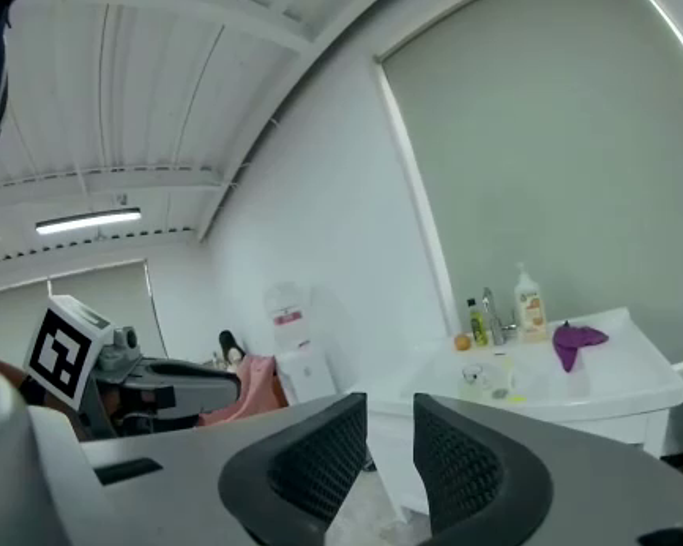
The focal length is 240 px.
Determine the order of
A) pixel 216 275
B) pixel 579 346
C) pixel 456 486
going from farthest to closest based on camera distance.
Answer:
pixel 216 275, pixel 579 346, pixel 456 486

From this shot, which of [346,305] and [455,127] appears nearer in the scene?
[455,127]

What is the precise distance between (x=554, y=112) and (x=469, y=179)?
0.48 m

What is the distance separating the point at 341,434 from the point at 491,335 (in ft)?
3.39

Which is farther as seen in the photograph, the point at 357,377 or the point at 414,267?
the point at 357,377

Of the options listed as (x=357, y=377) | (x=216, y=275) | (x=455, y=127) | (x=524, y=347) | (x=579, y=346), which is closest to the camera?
(x=579, y=346)

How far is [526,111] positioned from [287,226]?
5.683 feet

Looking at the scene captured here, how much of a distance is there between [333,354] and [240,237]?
5.676 ft

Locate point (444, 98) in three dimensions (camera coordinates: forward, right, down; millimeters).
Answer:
(967, 473, -894)

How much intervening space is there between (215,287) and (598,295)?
4.36 m

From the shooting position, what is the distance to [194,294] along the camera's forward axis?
11.685 feet

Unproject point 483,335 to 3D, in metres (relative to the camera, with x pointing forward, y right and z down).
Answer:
(0.860, 0.585, 0.268)

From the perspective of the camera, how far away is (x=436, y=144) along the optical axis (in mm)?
1041

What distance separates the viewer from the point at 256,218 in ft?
7.60

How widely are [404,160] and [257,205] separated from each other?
160.0 cm

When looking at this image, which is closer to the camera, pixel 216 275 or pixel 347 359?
pixel 347 359

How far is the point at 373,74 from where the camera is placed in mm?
1150

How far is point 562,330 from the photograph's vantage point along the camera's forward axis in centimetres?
61.5

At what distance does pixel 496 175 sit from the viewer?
0.85 m

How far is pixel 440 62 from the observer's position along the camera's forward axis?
938 mm

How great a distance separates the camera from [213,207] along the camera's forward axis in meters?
2.96

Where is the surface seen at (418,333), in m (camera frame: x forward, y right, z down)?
(1.172, 0.395, 0.322)

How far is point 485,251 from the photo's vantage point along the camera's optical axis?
942 millimetres
